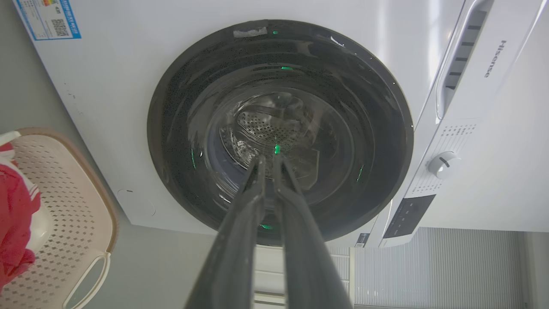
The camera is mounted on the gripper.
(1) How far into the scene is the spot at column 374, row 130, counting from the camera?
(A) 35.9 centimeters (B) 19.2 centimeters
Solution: (A) 35.9 centimeters
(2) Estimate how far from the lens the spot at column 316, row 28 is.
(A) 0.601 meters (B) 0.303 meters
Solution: (B) 0.303 meters
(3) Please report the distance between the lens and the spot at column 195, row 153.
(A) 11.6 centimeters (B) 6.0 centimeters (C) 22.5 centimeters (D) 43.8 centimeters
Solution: (D) 43.8 centimeters
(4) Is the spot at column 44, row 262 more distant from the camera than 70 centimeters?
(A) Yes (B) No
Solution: (B) No
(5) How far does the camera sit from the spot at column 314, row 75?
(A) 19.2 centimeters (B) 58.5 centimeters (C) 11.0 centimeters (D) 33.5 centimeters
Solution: (D) 33.5 centimeters
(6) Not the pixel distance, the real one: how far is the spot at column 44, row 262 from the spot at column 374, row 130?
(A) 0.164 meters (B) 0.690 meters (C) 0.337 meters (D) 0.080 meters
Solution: (B) 0.690 meters
